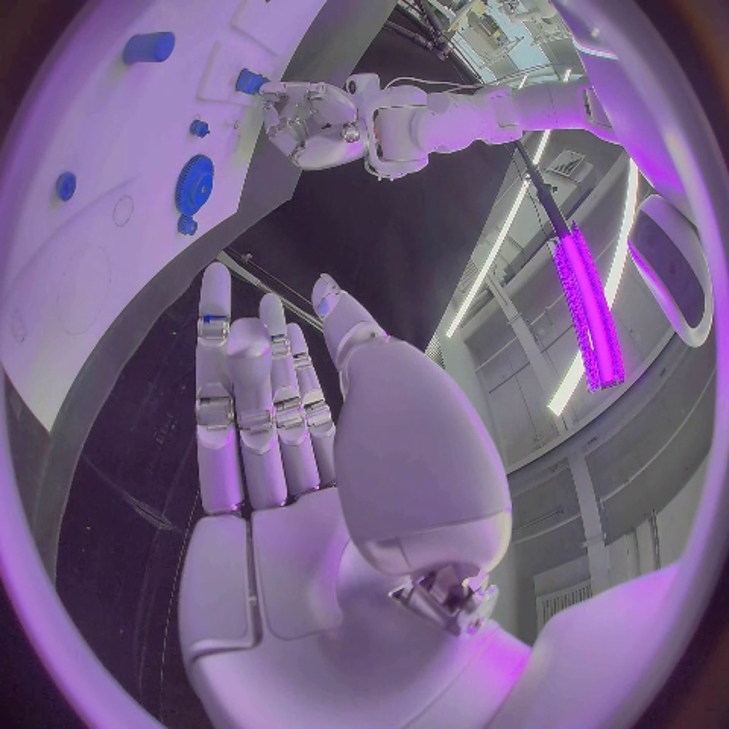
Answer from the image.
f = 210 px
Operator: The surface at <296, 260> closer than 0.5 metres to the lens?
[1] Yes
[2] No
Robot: [2] No
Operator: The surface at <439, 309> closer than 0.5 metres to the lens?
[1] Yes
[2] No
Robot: [2] No
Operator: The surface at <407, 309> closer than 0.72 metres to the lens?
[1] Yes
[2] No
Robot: [2] No
